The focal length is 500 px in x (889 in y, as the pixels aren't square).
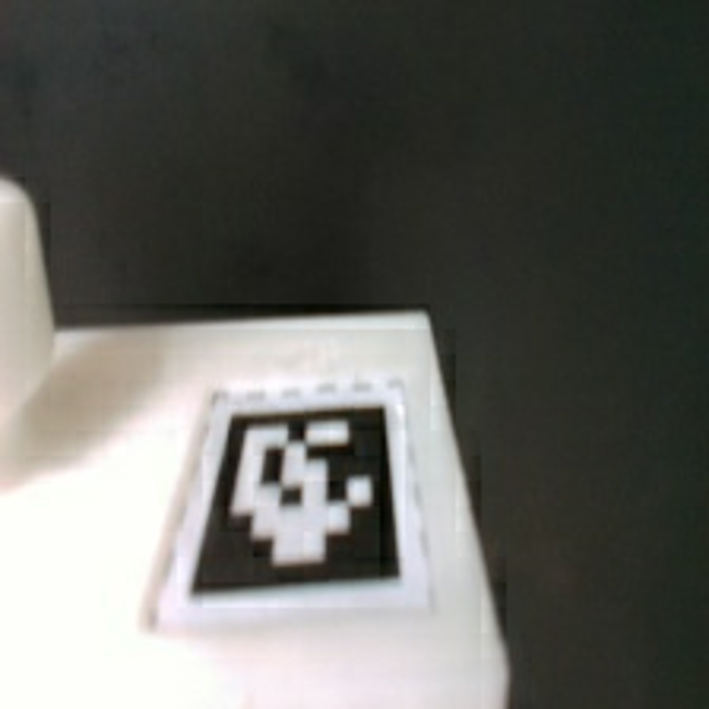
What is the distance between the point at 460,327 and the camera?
5.15 inches

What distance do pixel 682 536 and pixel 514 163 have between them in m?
0.083

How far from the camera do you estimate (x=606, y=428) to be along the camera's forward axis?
5.40 inches

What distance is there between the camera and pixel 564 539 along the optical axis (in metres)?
0.145

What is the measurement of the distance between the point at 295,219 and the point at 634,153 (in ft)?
0.270

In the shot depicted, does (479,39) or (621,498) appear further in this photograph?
(621,498)

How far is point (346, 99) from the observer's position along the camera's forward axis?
0.387 feet

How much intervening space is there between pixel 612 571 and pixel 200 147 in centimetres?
13.2

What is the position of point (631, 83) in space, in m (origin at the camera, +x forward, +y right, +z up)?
(0.117, 0.063, 0.035)

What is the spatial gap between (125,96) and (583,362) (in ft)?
0.396

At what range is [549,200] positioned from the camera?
12.3 centimetres

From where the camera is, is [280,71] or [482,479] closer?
[280,71]

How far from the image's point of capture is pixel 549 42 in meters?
0.115

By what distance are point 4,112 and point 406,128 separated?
9.6cm

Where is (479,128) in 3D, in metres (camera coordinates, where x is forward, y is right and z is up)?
(0.119, 0.029, 0.030)

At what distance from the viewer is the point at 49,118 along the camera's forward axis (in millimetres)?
120

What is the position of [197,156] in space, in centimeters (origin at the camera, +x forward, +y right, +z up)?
(12.1, -3.9, 2.6)

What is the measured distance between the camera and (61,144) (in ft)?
0.397

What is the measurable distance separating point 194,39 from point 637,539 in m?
0.141

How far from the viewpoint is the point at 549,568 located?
148 millimetres
